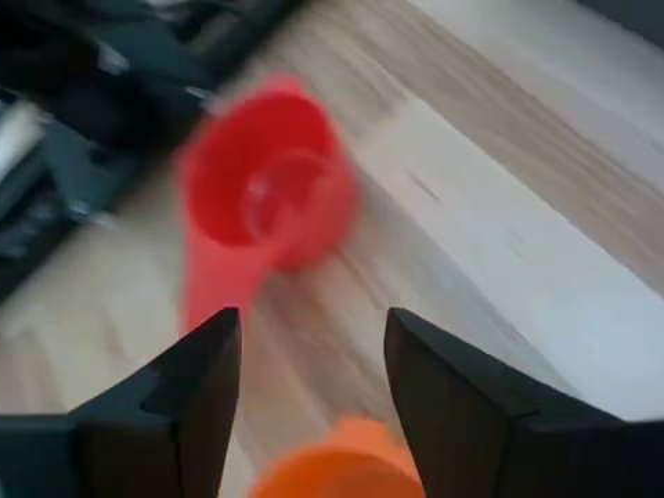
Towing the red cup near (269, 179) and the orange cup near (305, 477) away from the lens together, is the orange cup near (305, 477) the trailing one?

yes

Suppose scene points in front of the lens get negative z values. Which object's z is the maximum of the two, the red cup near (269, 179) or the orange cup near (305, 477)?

the orange cup

